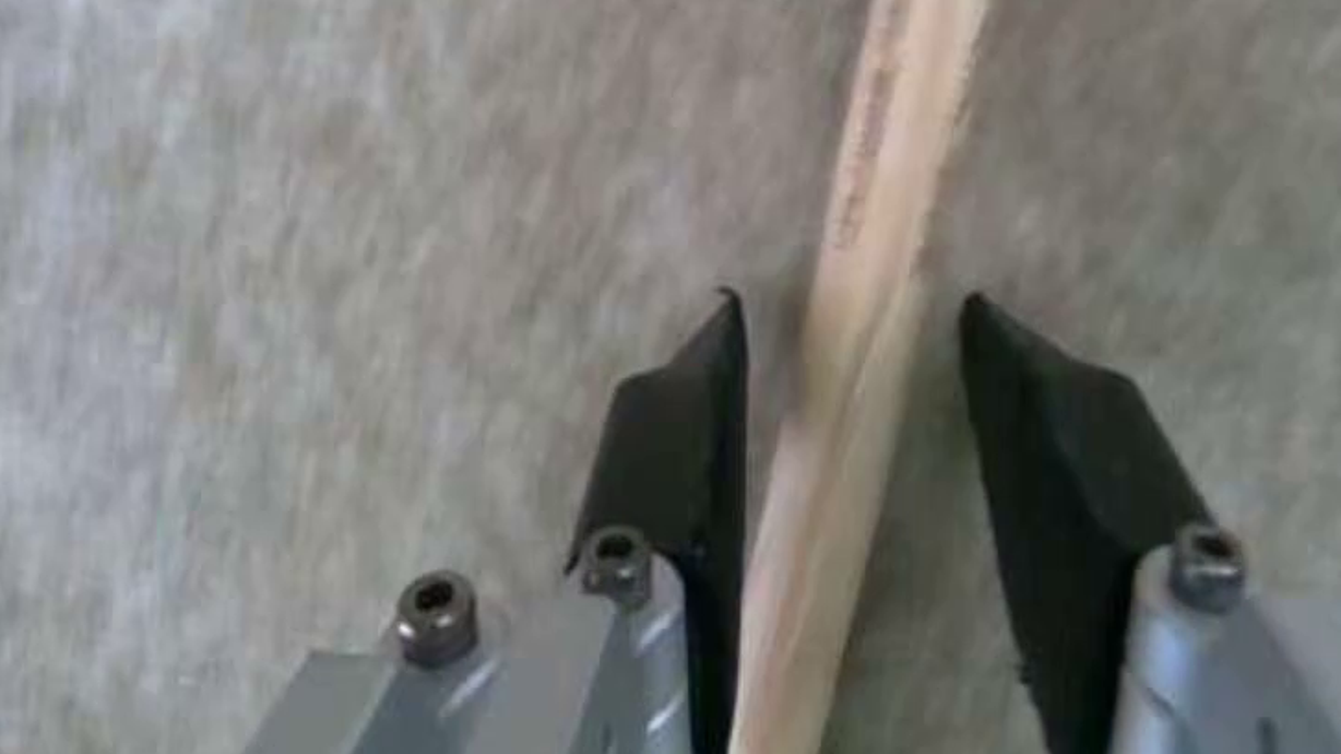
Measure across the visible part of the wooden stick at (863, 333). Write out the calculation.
Real size: about 1.6 cm
Edges: (803, 319), (914, 346)
Size in the image = sqrt((914 - 803)^2 + (346 - 319)^2) = 114 px
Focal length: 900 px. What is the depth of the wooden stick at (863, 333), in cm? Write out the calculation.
Depth = focal length * real size / size in the image = 900 * 1.6 / 114 = 12.6 cm
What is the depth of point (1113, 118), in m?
0.12
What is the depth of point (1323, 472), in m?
0.12
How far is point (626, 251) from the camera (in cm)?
13.6
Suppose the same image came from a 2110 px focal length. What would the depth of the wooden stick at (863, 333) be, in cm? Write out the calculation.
Depth = focal length * real size / size in the image = 2110 * 1.6 / 114 = 29.6 cm
